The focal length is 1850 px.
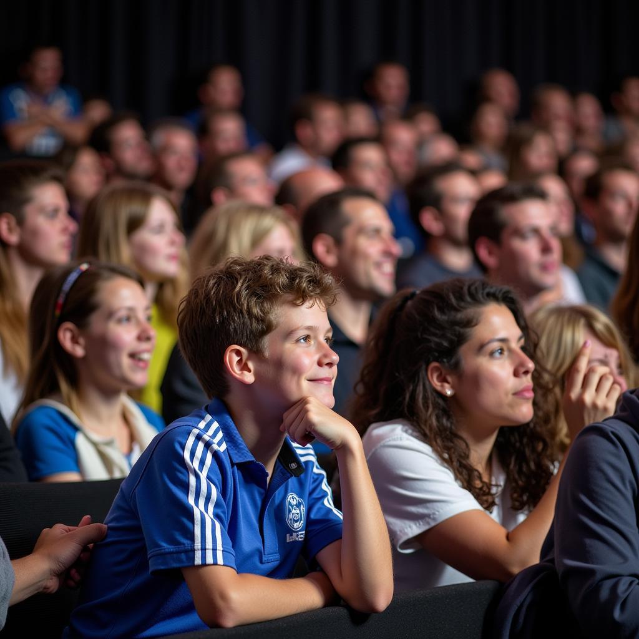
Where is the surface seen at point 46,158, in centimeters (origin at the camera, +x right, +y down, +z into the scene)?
(-149, -88, 1006)

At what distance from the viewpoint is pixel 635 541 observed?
10.4 ft

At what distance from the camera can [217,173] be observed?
971 centimetres

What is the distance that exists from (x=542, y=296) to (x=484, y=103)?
27.5 feet

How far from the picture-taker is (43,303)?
525cm

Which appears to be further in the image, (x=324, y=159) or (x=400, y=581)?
(x=324, y=159)

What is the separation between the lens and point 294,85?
16641 mm

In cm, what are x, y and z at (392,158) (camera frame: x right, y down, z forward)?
(53, -117, 1342)

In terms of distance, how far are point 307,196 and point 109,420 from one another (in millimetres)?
4105

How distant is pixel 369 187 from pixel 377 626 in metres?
7.98

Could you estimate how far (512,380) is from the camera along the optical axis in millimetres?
4289

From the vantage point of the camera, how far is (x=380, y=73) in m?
16.4

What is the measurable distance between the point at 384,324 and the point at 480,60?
1481 cm

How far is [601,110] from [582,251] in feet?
27.8

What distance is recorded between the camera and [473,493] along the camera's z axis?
4180 millimetres

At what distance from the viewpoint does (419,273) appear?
9.12 meters

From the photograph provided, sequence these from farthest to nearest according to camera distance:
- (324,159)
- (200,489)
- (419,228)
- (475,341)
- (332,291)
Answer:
(324,159)
(419,228)
(475,341)
(332,291)
(200,489)

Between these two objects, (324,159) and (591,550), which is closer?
(591,550)

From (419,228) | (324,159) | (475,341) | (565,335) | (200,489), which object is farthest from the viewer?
(324,159)

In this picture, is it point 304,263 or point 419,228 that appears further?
point 419,228

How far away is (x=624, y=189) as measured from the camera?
33.4 ft

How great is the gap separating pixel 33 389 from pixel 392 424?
1303mm

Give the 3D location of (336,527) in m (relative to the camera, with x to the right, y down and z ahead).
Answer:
(0.03, 0.39, 3.42)
